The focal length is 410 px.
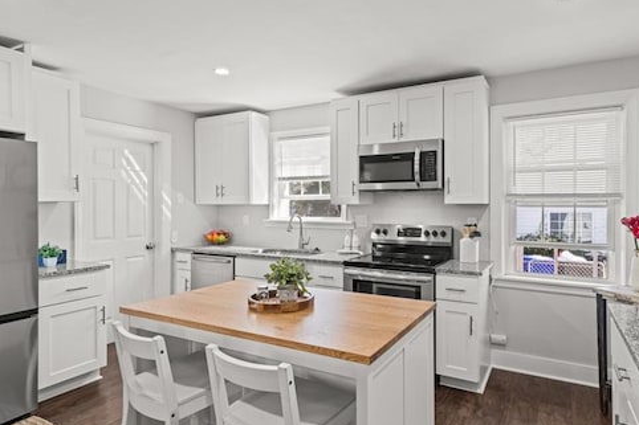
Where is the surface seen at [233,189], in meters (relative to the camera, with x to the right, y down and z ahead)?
(-0.96, -0.26, 4.74)

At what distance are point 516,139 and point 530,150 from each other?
0.16 metres

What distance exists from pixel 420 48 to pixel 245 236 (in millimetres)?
3082

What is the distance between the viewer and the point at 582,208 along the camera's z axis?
10.8ft

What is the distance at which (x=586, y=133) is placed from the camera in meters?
3.24

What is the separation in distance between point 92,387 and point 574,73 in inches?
181

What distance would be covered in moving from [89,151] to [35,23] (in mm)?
1589

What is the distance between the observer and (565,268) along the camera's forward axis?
338 centimetres

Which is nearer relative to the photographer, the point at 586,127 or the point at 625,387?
the point at 625,387

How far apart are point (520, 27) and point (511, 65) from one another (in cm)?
73

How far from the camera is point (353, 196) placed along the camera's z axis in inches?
156

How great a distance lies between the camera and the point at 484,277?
3.22m

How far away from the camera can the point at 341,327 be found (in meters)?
1.72

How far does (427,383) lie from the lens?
200 centimetres

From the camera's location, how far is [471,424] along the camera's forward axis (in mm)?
2630

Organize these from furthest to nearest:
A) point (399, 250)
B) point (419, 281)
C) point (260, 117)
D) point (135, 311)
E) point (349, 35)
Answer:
1. point (260, 117)
2. point (399, 250)
3. point (419, 281)
4. point (349, 35)
5. point (135, 311)

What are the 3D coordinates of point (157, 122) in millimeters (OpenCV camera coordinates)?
(-1764, -987, 4582)

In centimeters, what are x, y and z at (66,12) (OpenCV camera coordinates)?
(-148, -118, 250)

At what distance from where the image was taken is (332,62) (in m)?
3.25

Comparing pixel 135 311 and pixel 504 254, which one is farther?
pixel 504 254

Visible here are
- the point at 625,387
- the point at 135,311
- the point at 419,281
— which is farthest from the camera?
the point at 419,281

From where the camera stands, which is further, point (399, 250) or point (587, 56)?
point (399, 250)

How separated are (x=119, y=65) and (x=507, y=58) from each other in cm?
307
